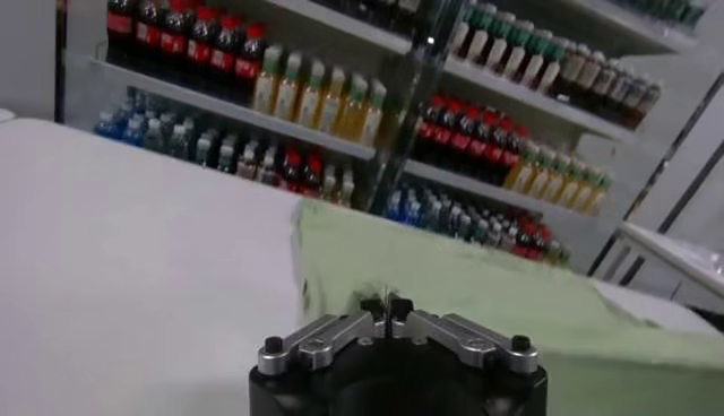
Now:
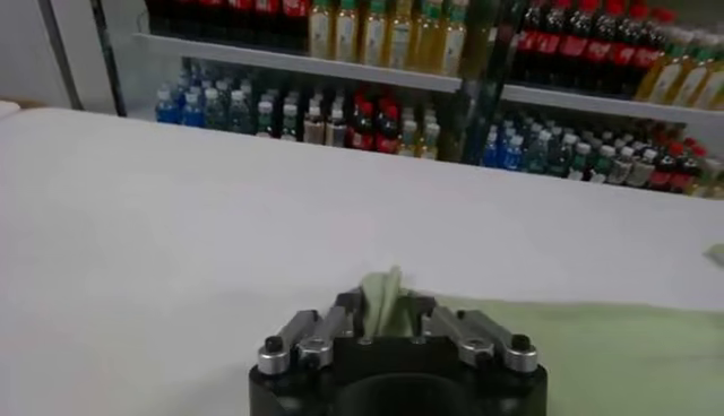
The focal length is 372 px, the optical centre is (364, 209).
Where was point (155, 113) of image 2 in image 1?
[93, 129]
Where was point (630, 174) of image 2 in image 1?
[499, 244]
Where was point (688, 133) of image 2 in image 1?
[541, 220]
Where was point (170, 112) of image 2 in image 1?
[109, 132]
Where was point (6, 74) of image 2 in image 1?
out of view
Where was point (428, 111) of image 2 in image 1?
[346, 171]
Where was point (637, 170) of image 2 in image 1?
[504, 242]
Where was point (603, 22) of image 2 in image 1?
[482, 127]
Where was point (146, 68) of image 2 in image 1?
[93, 89]
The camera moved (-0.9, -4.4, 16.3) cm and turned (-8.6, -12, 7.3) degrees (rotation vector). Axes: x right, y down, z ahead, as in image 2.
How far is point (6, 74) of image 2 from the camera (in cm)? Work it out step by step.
Match in image 1: out of view, so can't triangulate
Depth by eye ≈ 169.0 cm
